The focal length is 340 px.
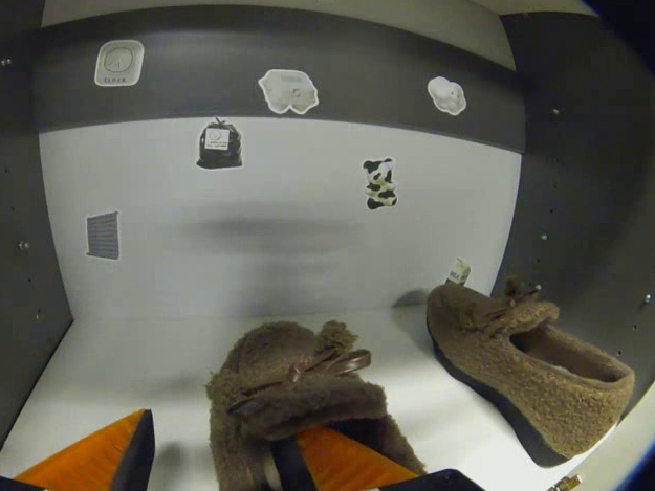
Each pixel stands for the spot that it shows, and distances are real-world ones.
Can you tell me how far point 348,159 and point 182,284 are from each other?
19.7cm

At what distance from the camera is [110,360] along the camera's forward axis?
21.2cm

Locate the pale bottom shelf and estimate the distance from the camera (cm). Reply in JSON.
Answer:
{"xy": [110, 359], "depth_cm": 21.3}

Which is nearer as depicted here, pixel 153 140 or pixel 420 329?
pixel 153 140

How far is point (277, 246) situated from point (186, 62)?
19.7 centimetres

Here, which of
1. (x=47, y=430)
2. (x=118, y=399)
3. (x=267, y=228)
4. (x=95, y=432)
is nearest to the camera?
(x=95, y=432)

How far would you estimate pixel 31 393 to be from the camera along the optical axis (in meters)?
0.146

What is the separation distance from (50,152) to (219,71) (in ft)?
0.515

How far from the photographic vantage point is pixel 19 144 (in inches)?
6.21

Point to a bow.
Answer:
(300, 374)

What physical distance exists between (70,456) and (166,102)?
0.264 meters

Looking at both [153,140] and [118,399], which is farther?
[153,140]

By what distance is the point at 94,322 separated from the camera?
0.251m

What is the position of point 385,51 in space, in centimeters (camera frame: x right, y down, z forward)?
(7.0, -19.9, 26.1)

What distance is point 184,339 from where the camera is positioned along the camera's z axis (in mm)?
266

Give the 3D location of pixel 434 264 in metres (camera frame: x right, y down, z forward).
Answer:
(0.125, 0.022, 0.376)

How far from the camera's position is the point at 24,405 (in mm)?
136

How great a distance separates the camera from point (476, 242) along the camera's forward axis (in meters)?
0.387

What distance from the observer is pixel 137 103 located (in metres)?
0.209
